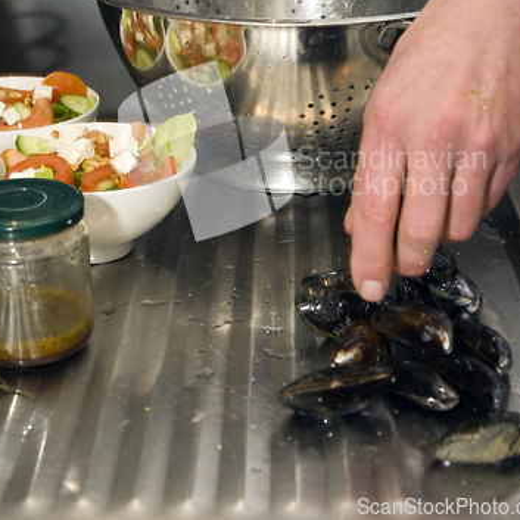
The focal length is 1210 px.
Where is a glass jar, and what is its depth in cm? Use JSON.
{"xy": [22, 271], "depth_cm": 64.2}
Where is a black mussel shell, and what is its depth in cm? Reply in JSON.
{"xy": [336, 391], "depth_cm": 61.4}
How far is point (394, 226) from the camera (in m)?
0.625
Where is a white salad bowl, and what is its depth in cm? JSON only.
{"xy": [111, 204], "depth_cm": 72.0}
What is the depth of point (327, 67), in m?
0.782
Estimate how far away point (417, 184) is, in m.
0.608
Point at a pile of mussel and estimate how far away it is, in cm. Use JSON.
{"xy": [414, 360], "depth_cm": 65.7}
